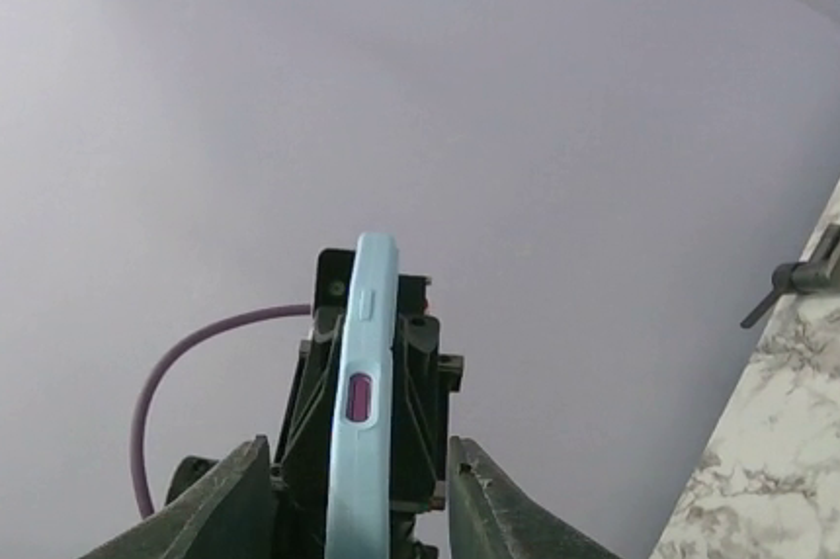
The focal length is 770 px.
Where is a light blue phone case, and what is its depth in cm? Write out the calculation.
Pixel: (356, 530)
Opposite edges: (330, 498), (388, 500)
Size in pixels = sqrt((388 - 330)**2 + (500 - 498)**2) = 58 px
True size ~ 1.2 cm
Depth = focal length * true size / size in pixels = 770 * 1.2 / 58 = 15.9 cm
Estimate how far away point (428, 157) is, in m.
0.763
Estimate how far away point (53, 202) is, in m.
0.737
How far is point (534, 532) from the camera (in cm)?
9.7
